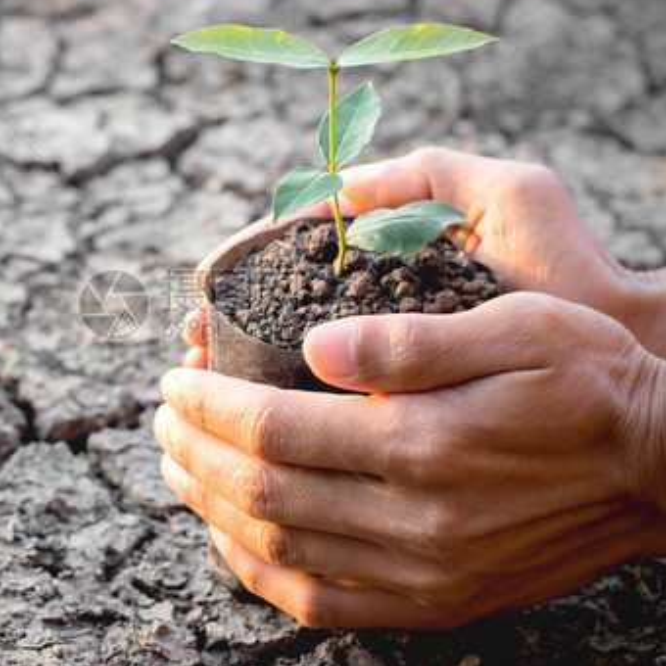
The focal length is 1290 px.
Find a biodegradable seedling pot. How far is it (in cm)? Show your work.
Pixel: (259, 351)
Opposite edges: (216, 578), (290, 222)
Span in the image = √((290 - 216)² + (578 - 222)²) = 364 px
Real span ≈ 11.3 cm
Distance from the camera = focal length · real span / span in the image = 1290 · 11.3 / 364 = 40.0 cm
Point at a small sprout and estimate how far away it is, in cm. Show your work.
Pixel: (349, 122)
Opposite edges: (283, 32), (412, 247)
Span in the image = √((412 - 283)² + (247 - 32)²) = 251 px
Real span ≈ 7.4 cm
Distance from the camera = focal length · real span / span in the image = 1290 · 7.4 / 251 = 38.0 cm
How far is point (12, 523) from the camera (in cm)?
49.8
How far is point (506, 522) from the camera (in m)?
0.395
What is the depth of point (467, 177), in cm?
45.4
